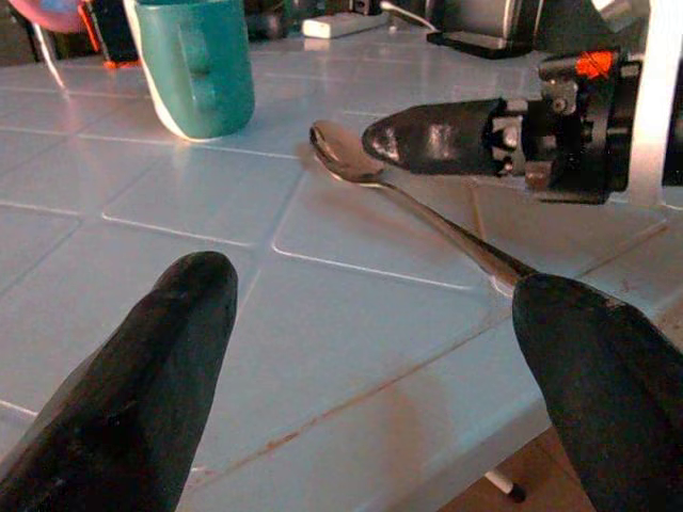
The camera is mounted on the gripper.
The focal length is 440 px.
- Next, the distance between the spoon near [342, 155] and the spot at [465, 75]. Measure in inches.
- 11 in
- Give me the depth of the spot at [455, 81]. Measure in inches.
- 18 in
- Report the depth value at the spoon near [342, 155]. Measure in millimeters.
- 266 mm
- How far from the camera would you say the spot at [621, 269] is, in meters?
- 0.19 m
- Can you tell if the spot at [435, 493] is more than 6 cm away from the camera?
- Yes
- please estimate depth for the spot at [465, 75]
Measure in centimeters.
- 48 cm
